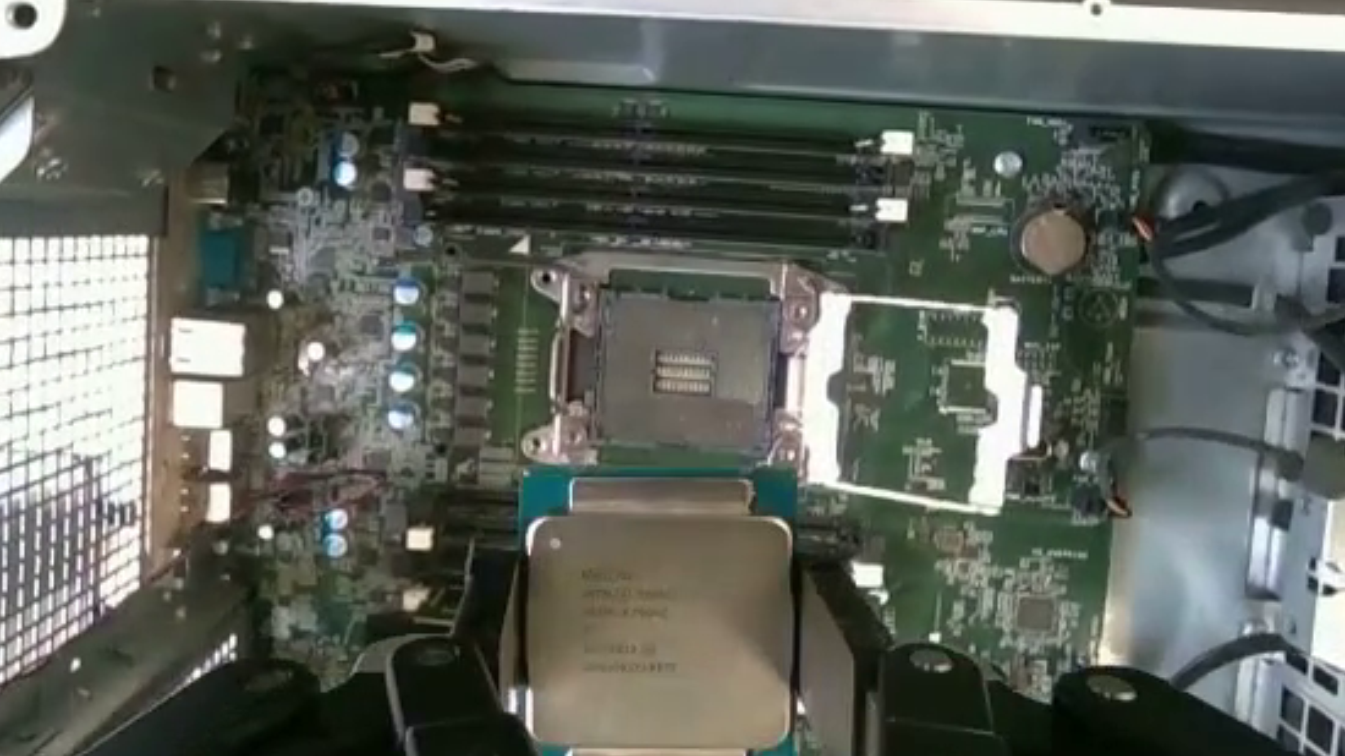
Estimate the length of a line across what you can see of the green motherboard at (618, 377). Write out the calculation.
Actual span ≈ 28.2 cm
Opposite edges: (275, 367), (1124, 394)
Span in the image = √((1124 - 275)² + (394 - 367)²) = 849 px
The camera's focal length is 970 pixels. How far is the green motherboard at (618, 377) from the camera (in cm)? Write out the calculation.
Depth = focal length · actual span / span in the image = 970 · 28.2 / 849 = 32.2 cm
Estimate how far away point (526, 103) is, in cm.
31.8
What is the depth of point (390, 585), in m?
0.331
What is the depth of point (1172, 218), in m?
0.322
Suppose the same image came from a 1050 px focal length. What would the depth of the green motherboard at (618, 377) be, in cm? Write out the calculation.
Depth = focal length · actual span / span in the image = 1050 · 28.2 / 849 = 34.9 cm
